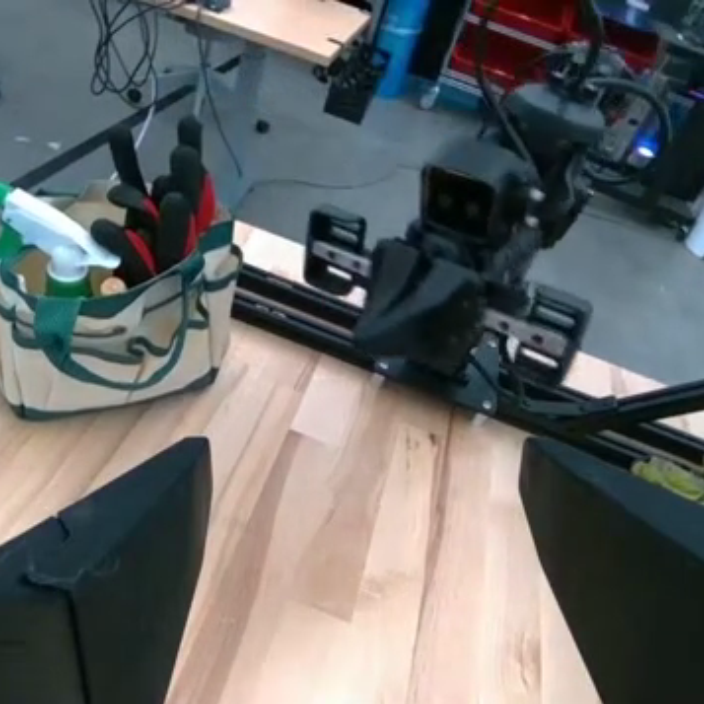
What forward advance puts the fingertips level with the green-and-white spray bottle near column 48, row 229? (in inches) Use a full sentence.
The fingertips would draw even with the green-and-white spray bottle near column 48, row 229 after a forward move of 12.9 inches.
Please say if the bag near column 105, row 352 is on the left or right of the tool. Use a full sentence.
Measured against the claw, the bag near column 105, row 352 lies left.
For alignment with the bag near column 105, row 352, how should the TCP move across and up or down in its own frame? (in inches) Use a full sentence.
The alignment correction needed for the bag near column 105, row 352 in the end effector's frame is 6.1 inches to the left and 3.4 inches down.
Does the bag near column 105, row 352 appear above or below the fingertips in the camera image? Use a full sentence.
In the camera image, the bag near column 105, row 352 is above the fingertips.
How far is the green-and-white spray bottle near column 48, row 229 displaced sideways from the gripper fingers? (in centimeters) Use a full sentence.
The side-to-side move that centers the gripper on the green-and-white spray bottle near column 48, row 229 is 18.7 centimeters to the left.
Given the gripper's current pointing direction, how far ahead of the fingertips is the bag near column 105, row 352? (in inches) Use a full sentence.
In the gripper's forward direction, the gap from the tips to the bag near column 105, row 352 measures 12.4 inches.
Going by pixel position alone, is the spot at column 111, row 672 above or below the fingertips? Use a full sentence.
The spot at column 111, row 672 appears below the fingertips in the shot.
